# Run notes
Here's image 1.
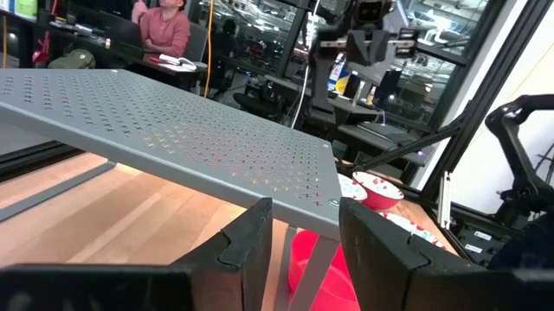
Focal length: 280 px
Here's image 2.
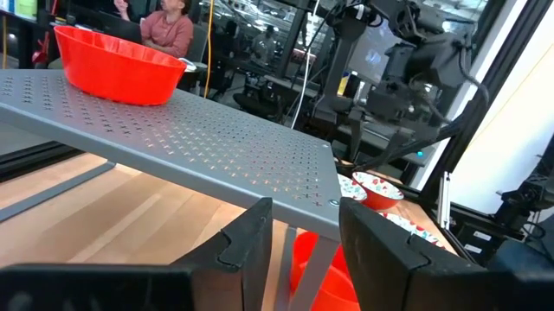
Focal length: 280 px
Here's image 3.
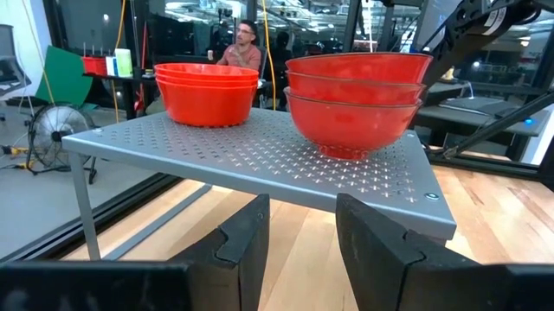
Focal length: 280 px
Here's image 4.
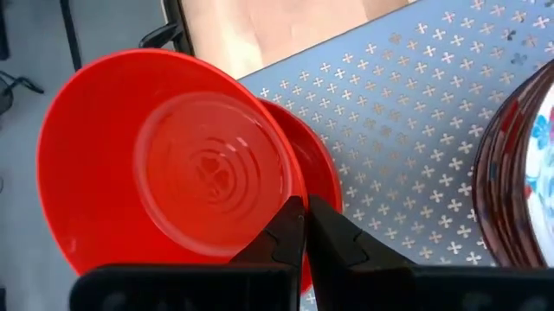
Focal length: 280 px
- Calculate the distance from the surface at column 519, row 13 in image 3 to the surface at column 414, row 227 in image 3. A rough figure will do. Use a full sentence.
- A string stretched from the surface at column 519, row 13 in image 3 to the surface at column 414, row 227 in image 3 would measure 0.4 m.
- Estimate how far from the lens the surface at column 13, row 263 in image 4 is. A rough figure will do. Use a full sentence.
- The estimated depth of the surface at column 13, row 263 in image 4 from the camera is 1.6 m.
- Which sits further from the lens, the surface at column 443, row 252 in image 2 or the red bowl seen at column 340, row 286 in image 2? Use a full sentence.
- Comparing the surface at column 443, row 252 in image 2 and the red bowl seen at column 340, row 286 in image 2, the more distant object is the red bowl seen at column 340, row 286 in image 2.
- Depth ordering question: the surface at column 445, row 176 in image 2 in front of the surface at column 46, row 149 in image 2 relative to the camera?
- no
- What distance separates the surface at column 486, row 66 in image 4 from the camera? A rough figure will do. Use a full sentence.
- Measured from the camera, the surface at column 486, row 66 in image 4 is 0.2 m away.
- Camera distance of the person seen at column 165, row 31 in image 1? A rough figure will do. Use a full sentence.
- The person seen at column 165, row 31 in image 1 is at a depth of 2.1 m.
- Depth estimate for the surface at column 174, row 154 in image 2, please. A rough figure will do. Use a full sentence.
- The surface at column 174, row 154 in image 2 is at a depth of 0.2 m.
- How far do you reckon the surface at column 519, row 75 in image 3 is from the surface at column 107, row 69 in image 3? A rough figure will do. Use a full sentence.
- The distance separating the surface at column 519, row 75 in image 3 and the surface at column 107, row 69 in image 3 is roughly 4.1 m.
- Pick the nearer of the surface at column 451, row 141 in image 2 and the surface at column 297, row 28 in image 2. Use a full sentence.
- Of the surface at column 451, row 141 in image 2 and the surface at column 297, row 28 in image 2, the camera is closer to the surface at column 451, row 141 in image 2.
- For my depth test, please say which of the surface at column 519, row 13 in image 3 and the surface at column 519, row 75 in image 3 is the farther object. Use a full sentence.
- Between the surface at column 519, row 13 in image 3 and the surface at column 519, row 75 in image 3, the more distant from the lens is the surface at column 519, row 75 in image 3.
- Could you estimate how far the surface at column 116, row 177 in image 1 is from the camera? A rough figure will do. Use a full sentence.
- Relative to the camera, the surface at column 116, row 177 in image 1 sits at a depth of 0.4 m.
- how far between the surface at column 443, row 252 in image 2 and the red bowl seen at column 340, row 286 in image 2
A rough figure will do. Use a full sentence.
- Measured in 3D, the distance from the surface at column 443, row 252 in image 2 to the red bowl seen at column 340, row 286 in image 2 is 0.3 m.
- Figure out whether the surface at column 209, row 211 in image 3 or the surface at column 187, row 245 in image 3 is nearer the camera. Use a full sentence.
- Out of the surface at column 187, row 245 in image 3 and the surface at column 209, row 211 in image 3, closest to the camera is the surface at column 187, row 245 in image 3.
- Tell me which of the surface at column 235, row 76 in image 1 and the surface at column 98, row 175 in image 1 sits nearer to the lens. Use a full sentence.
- In the depth comparison of the surface at column 235, row 76 in image 1 and the surface at column 98, row 175 in image 1, the closer one is the surface at column 98, row 175 in image 1.
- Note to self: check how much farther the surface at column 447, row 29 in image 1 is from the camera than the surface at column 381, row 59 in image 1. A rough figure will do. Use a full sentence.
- Along the optical axis, the surface at column 447, row 29 in image 1 lies beyond the surface at column 381, row 59 in image 1 by 2.5 m.
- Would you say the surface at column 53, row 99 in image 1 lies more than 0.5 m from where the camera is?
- no
